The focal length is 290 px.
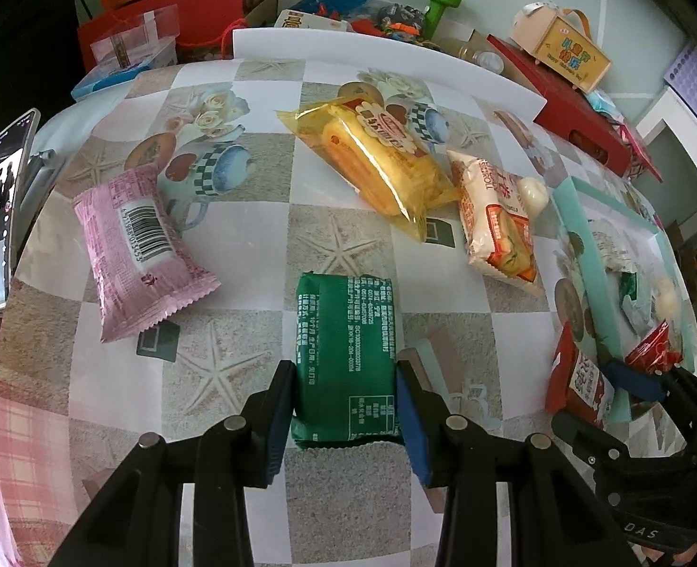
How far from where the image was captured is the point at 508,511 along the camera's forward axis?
11.6cm

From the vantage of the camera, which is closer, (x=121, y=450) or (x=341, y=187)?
(x=121, y=450)

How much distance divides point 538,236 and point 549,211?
47 millimetres

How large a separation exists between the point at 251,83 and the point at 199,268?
0.593ft

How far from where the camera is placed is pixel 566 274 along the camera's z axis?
7.65 inches

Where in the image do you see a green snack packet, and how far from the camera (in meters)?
(343, 329), 0.113 meters

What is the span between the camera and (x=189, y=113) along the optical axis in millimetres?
178

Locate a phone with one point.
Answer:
(2, 205)

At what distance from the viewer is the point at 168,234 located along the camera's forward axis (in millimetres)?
117

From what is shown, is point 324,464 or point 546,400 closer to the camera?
point 324,464

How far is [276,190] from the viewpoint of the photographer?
0.548 feet

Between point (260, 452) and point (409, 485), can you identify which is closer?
point (260, 452)

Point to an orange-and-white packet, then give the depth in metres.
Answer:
(499, 223), 0.147 metres

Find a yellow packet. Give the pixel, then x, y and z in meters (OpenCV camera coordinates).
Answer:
(381,157), at (0.017, -0.064, 0.139)

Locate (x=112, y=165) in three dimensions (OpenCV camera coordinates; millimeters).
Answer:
(-171, -89, 148)

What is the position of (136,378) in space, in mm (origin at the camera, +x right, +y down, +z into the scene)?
(-105, 46, 111)

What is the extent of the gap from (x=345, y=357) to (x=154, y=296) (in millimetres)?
87

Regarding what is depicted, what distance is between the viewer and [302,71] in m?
0.21

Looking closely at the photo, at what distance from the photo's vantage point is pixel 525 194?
0.18 meters

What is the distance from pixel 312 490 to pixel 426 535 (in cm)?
6.9

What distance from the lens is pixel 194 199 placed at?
155 millimetres

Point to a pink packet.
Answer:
(140, 248)
